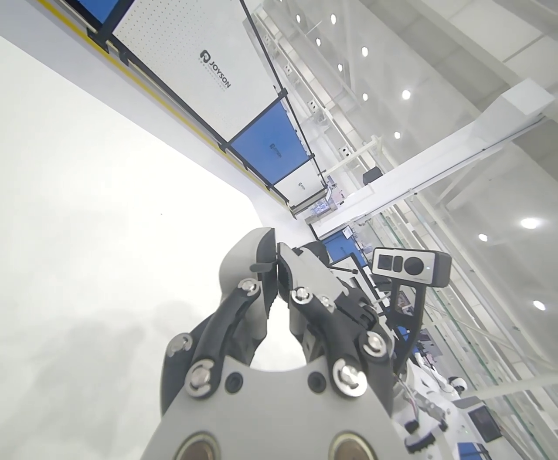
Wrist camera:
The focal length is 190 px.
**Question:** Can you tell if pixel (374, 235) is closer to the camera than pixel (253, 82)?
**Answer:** No

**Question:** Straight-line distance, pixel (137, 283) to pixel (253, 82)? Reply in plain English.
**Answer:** My estimate is 177cm.

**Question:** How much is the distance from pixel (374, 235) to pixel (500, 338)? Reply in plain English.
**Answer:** I get 280cm.

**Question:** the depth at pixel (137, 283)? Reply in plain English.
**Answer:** Maybe 23cm.

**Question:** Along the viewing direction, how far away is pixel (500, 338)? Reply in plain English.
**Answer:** Somewhere near 356cm.

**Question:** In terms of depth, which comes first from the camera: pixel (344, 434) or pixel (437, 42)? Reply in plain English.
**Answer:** Pixel (344, 434), I think.

